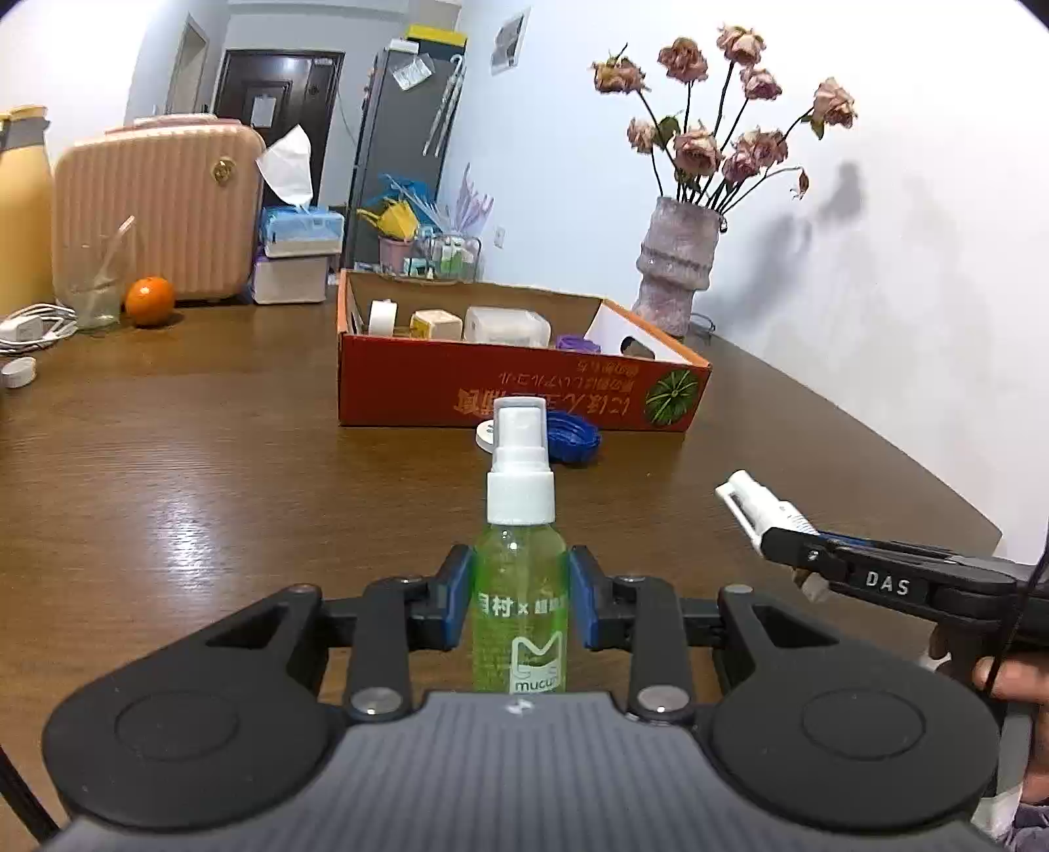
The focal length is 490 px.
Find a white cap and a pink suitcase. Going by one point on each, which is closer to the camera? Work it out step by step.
White cap: at (518, 477), depth ≈ 13.9 cm
Pink suitcase: at (187, 175), depth ≈ 42.0 cm
Compare the depths: 13.9 < 42.0
Closer to the camera: white cap
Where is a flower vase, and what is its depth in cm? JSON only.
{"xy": [675, 258], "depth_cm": 75.5}
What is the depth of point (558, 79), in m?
1.50
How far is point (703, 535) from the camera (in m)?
0.31
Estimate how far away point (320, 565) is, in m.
0.22
